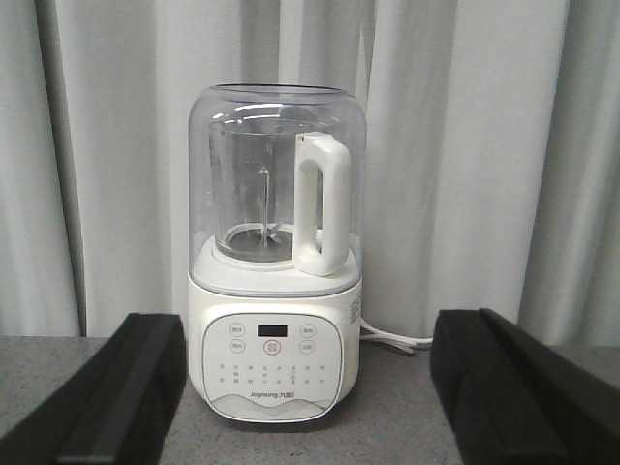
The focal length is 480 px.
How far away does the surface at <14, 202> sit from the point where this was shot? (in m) 0.64
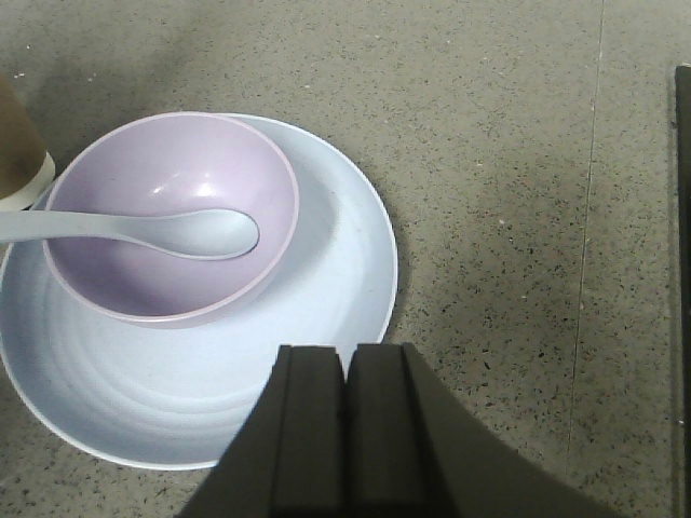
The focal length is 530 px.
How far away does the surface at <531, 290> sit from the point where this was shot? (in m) 0.33
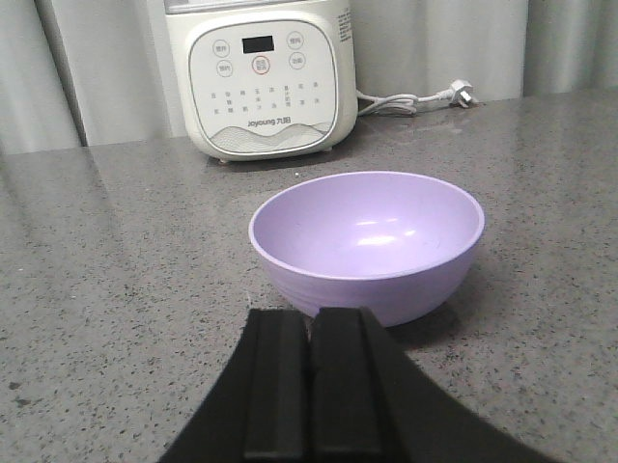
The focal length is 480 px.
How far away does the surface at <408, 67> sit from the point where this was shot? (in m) 0.67
